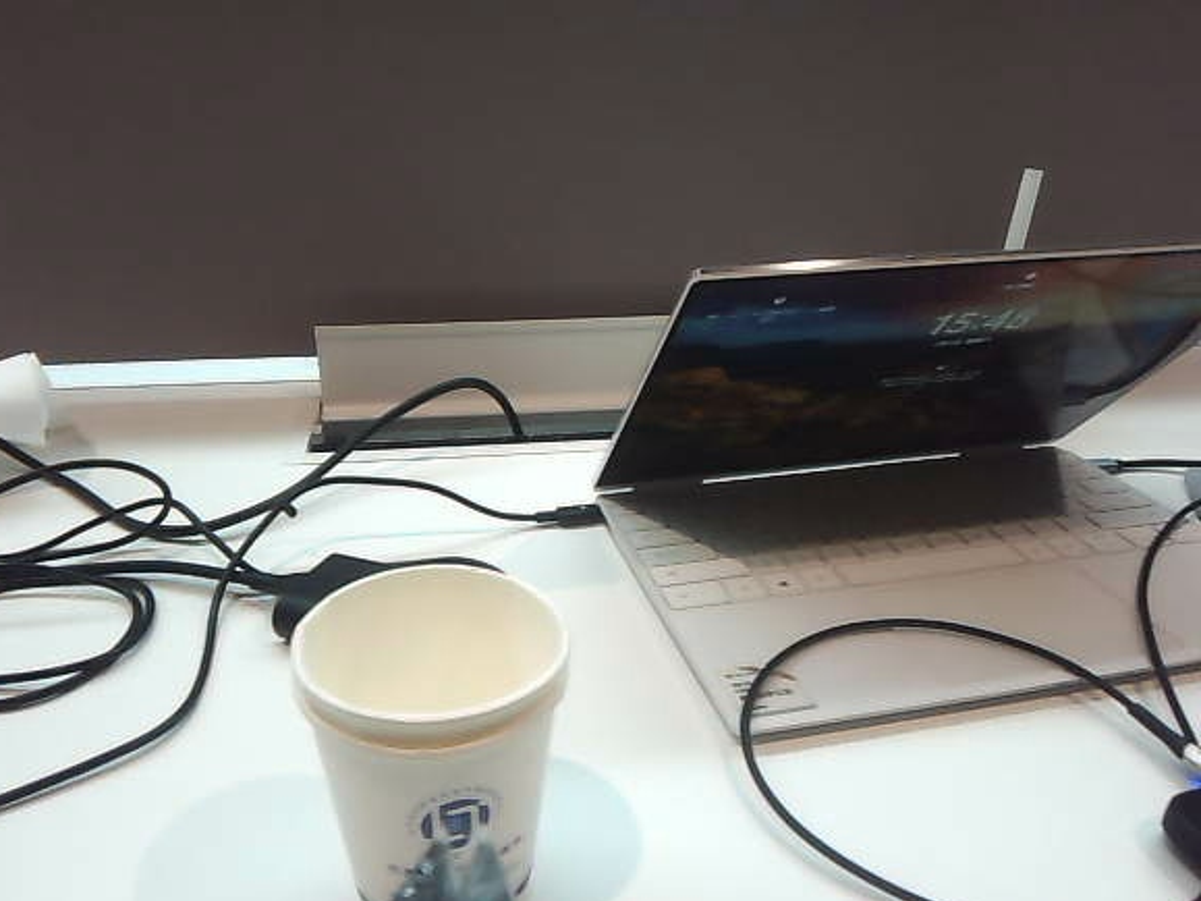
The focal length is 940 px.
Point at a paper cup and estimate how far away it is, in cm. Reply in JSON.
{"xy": [436, 725], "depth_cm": 22.3}
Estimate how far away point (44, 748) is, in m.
0.352
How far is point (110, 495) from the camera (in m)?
0.541
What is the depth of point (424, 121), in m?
0.629
